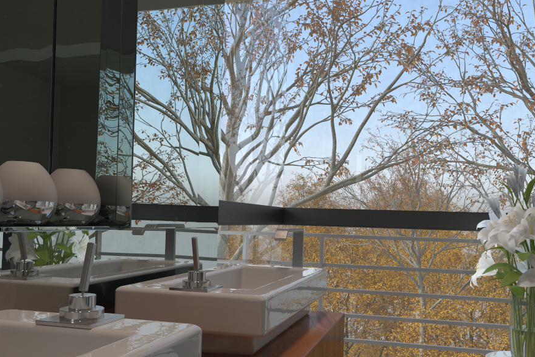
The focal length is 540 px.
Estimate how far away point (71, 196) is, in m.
1.216
